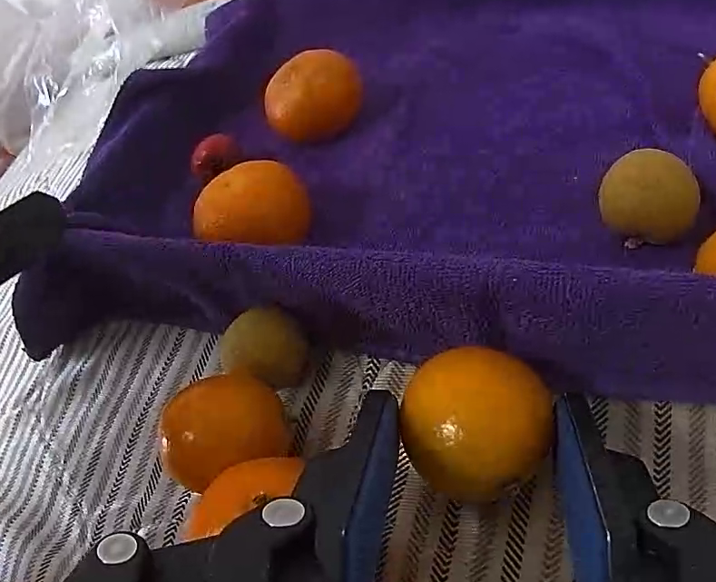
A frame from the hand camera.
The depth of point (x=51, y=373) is 21.5 centimetres.
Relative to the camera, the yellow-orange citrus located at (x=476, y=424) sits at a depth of 10.5 centimetres.
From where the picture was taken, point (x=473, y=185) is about 18.2 centimetres away.
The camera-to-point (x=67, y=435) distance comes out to 18.9 centimetres.
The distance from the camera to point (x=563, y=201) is 16.3 centimetres.
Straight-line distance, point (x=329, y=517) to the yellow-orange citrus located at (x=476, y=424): 3.8 centimetres.
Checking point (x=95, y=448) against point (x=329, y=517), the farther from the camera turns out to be point (x=95, y=448).
